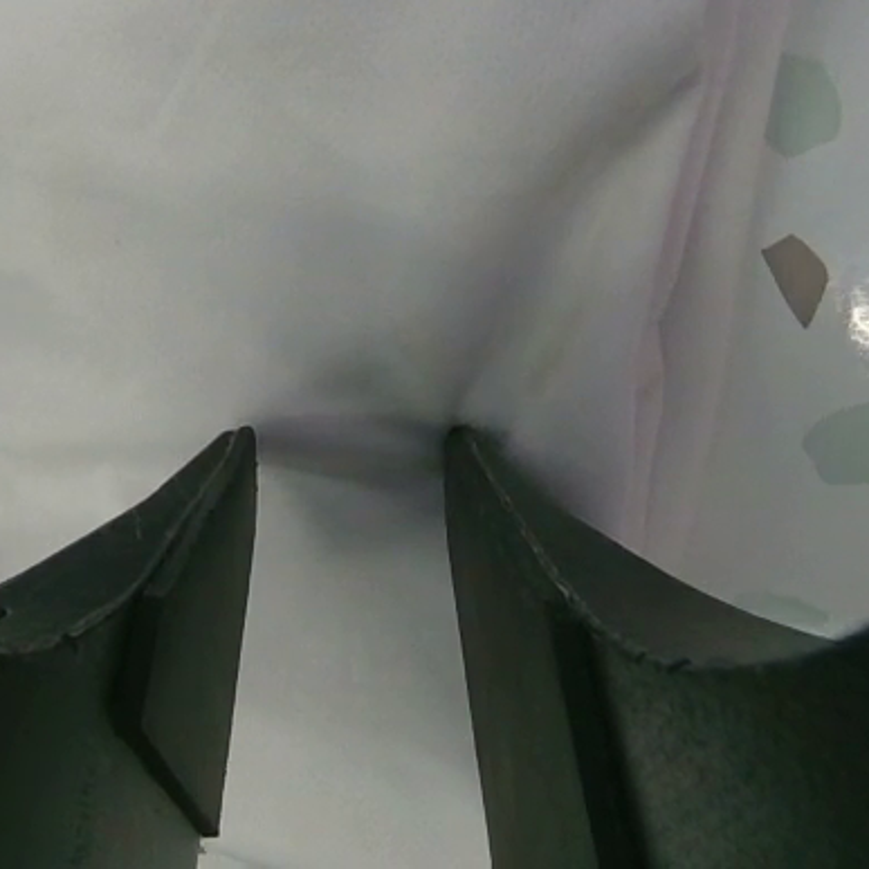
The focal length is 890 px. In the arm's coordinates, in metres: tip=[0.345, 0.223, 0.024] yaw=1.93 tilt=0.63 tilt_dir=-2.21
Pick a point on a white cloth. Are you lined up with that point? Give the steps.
White cloth: pixel (162, 126)
Going straight down, the gripper lands at: (348, 450)
Gap right in the picture ≈ -0.028 m
Gap up in the picture ≈ 0.052 m
Picture right, in the arm's axes = (cos(yaw), sin(yaw)) = (cos(1.93), sin(1.93)) = (-0.352, 0.936)
Picture up, in the arm's axes = (-sin(yaw), cos(yaw)) = (-0.936, -0.352)
Move = gap right × picture right + gap up × picture up = -0.028 × (-0.352, 0.936) + 0.052 × (-0.936, -0.352) = (-0.039, -0.045) m
New position = tip + move = (0.345, 0.223) + (-0.039, -0.045) = (0.306, 0.178) m
Length of the move = √((-0.039)² + (-0.045)²) = 0.060 m
Lined up (within 0.02 m)? 0.060 ≥ 0.02, so no
